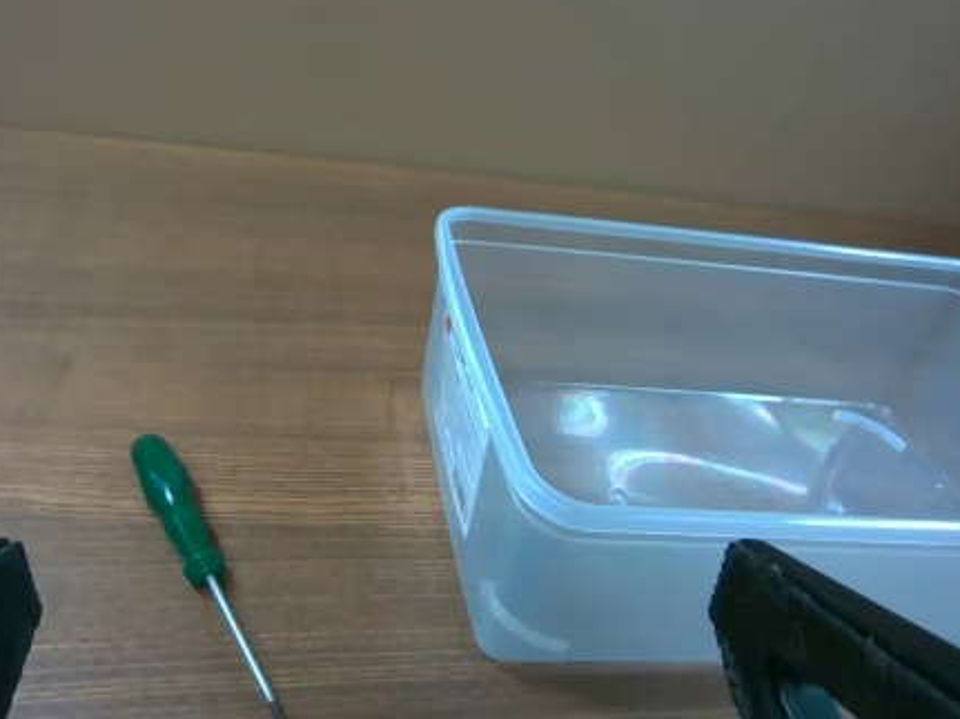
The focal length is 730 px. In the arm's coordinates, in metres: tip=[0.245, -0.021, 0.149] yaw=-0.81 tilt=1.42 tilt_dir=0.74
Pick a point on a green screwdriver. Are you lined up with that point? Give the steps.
Green screwdriver: at (172, 497)
Spot straight below the gripper: below the picture
Gap right in the picture ≈ -0.060 m
Gap up in the picture ≈ 0.134 m
Picture right, in the arm's axes = (cos(yaw), sin(yaw)) = (cos(-0.81), sin(-0.81)) = (0.689, -0.724)
Picture up, in the arm's axes = (-sin(yaw), cos(yaw)) = (0.724, 0.689)
Move = gap right × picture right + gap up × picture up = -0.060 × (0.689, -0.724) + 0.134 × (0.724, 0.689) = (0.056, 0.136) m
Target = tip + move = (0.245, -0.021) + (0.056, 0.136) = (0.301, 0.115) m
Length of the move = √(0.056² + 0.136²) = 0.147 m
Lined up (within 0.02 m)? 0.147 ≥ 0.02, so no
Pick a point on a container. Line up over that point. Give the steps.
Container: at (702, 388)
Spot straight below the gripper: below the picture
Gap right in the picture ≈ 0.204 m
Gap up in the picture ≈ 0.252 m
Picture right, in the arm's axes = (cos(yaw), sin(yaw)) = (cos(-0.81), sin(-0.81)) = (0.689, -0.724)
Picture up, in the arm's axes = (-sin(yaw), cos(yaw)) = (0.724, 0.689)
Move = gap right × picture right + gap up × picture up = 0.204 × (0.689, -0.724) + 0.252 × (0.724, 0.689) = (0.323, 0.026) m
Target = tip + move = (0.245, -0.021) + (0.323, 0.026) = (0.568, 0.005) m
Length of the move = √(0.323² + 0.026²) = 0.324 m
Lined up to begin with (within 0.02 m)? 0.324 ≥ 0.02, so no
